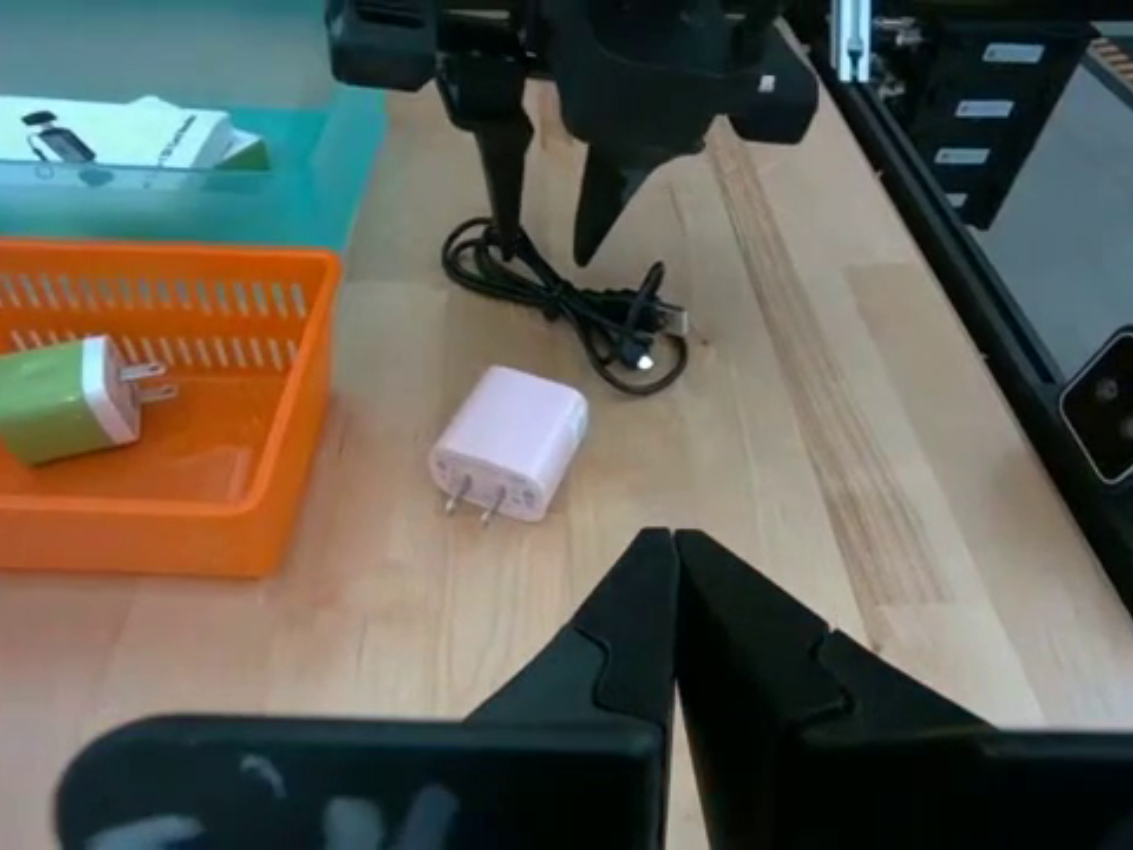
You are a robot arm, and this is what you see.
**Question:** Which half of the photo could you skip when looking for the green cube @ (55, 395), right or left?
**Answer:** right

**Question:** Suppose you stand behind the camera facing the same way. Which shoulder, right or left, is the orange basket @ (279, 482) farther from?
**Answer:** right

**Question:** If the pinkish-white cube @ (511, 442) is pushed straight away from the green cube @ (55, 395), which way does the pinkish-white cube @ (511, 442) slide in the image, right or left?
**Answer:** right

